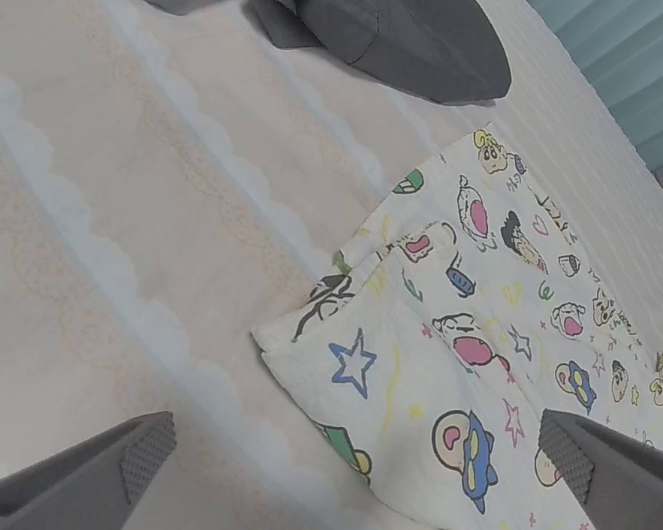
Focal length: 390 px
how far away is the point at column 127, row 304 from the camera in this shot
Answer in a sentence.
I'd say 13.2 centimeters.
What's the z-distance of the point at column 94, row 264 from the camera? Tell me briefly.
Around 12.9 centimeters.
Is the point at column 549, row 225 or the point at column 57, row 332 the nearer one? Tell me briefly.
Closer: the point at column 57, row 332
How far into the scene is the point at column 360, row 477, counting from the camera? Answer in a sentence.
The depth is 15.6 centimeters.
